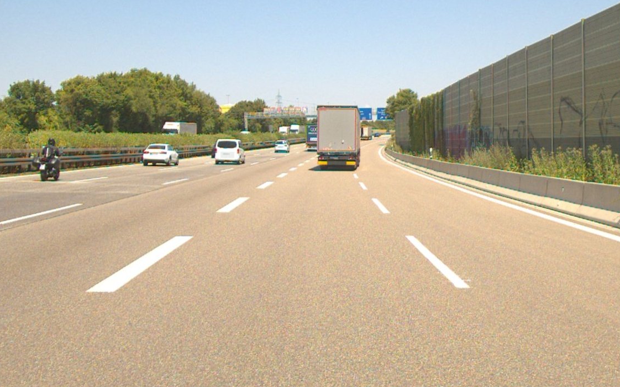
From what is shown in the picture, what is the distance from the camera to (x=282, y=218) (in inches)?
774

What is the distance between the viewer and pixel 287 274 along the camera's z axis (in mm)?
10990

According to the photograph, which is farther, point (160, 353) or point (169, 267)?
point (169, 267)

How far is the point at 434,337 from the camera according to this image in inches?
290

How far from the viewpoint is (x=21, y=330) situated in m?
7.61

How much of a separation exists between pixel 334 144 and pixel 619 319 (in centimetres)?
4781

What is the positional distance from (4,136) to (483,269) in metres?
34.7

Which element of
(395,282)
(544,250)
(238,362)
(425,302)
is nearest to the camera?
(238,362)

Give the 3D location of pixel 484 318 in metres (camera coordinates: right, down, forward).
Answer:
(1.62, 1.11, 8.24)

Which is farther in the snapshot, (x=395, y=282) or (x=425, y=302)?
(x=395, y=282)

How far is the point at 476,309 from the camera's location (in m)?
8.63

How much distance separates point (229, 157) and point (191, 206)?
1738 inches

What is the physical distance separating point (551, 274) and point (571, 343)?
4098 mm

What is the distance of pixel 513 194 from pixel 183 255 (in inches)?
714

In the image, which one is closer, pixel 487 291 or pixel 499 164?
pixel 487 291

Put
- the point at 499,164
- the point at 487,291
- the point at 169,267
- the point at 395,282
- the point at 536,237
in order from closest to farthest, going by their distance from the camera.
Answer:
the point at 487,291 → the point at 395,282 → the point at 169,267 → the point at 536,237 → the point at 499,164

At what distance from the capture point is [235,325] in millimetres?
7880

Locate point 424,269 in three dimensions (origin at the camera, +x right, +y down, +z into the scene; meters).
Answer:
(1.48, 0.94, 11.51)

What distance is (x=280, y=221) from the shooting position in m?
18.9

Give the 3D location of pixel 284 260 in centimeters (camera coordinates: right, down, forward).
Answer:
(-34, 88, 1240)

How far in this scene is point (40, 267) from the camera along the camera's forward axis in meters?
11.6

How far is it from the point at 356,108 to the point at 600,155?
33605 millimetres

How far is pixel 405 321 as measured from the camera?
8.01m
